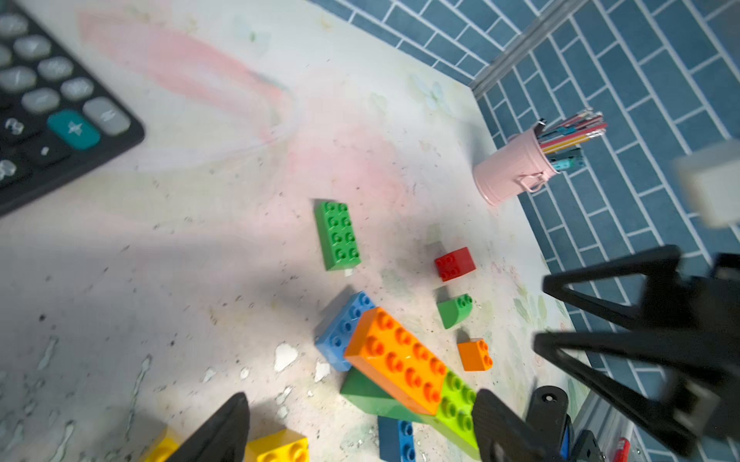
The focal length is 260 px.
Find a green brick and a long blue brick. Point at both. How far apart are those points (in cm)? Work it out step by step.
Green brick: at (332, 214), depth ≈ 26.1 cm
Long blue brick: at (332, 342), depth ≈ 21.3 cm
Offset in the image plane ≈ 10.4 cm
Depth offset = 26.1 - 21.3 = 4.8 cm
Total distance = √(offset in the image plane² + depth offset²) = √(10.4² + 4.8²) = 11.5 cm
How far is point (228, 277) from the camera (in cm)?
20.6
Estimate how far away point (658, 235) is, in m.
0.501
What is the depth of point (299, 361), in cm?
21.6
